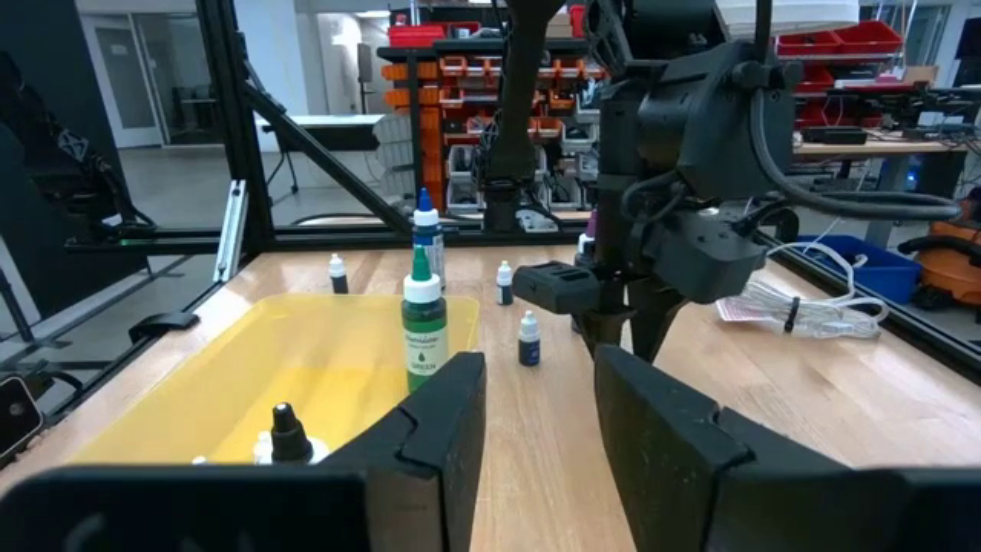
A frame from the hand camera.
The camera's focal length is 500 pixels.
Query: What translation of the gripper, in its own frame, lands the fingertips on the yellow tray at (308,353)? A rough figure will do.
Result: Move 7 inches left, 6 inches down and 11 inches forward.
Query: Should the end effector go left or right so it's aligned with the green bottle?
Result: Left, that's it.
